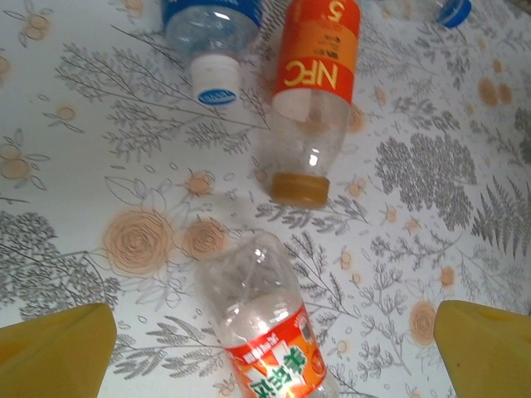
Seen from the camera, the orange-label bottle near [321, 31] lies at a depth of 21.5 cm.
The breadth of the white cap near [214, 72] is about 2.9 cm.
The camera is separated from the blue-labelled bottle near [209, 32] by 19.3 cm.
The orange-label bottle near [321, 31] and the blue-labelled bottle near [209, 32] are 7.5 cm apart.
